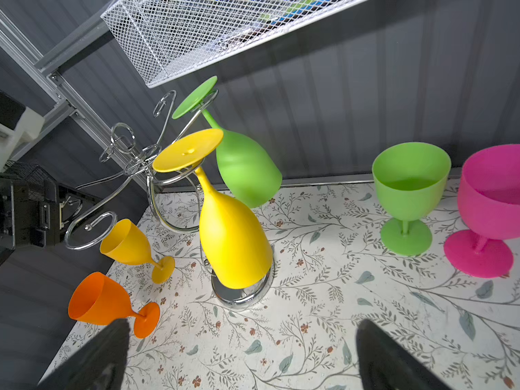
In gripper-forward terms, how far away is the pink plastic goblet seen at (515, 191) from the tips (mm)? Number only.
187

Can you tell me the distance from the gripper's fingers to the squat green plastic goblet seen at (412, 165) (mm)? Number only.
359

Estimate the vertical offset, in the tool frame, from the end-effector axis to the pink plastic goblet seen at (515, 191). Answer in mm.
29 down

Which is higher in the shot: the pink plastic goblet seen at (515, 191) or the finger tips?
The pink plastic goblet seen at (515, 191)

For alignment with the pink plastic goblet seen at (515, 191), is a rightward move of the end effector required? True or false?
True

